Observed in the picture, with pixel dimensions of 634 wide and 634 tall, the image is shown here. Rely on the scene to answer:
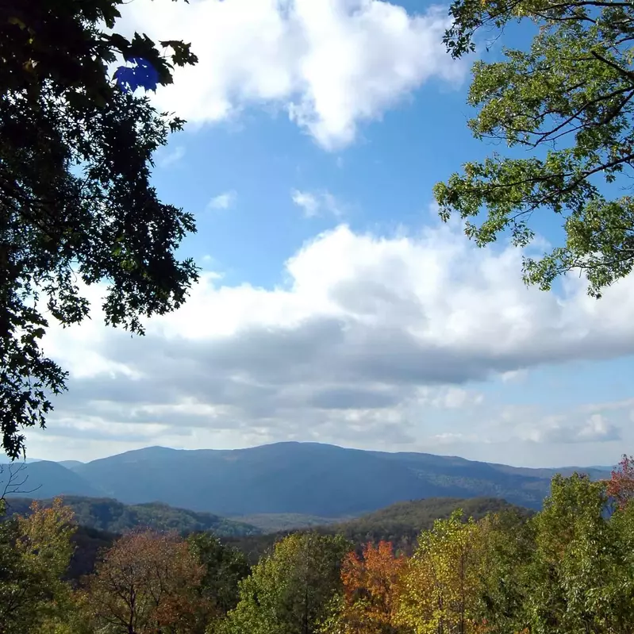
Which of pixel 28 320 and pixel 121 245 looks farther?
pixel 121 245

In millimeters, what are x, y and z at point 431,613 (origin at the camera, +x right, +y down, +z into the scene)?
(5441, 14131, 24953)

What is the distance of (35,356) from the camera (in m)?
8.04

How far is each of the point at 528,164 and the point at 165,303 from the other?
7478mm

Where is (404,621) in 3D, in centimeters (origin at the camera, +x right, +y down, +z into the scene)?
(432, 1507, 2592)

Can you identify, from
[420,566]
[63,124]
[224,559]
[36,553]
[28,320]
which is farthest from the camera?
[224,559]

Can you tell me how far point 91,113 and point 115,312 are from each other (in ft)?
12.1

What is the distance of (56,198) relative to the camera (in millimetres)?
8891

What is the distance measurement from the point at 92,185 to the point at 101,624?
3393 cm

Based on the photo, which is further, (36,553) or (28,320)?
(36,553)

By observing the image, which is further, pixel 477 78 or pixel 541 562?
pixel 541 562

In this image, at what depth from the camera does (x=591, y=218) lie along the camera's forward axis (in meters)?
10.5

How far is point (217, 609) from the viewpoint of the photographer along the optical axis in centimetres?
4066

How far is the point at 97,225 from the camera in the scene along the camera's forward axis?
9703 millimetres

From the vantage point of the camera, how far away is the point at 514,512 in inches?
2731

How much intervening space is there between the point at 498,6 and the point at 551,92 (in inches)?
70.6

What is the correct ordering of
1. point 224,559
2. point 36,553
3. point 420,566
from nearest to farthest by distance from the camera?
point 420,566 → point 36,553 → point 224,559

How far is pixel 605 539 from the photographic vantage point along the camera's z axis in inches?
574

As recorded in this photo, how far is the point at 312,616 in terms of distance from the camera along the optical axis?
3578 centimetres

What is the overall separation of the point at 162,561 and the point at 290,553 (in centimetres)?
1044

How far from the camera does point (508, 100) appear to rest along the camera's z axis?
10031 millimetres

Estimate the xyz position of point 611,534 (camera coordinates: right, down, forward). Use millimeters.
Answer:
(9067, 6697, 16141)

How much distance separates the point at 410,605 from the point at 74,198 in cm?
2707
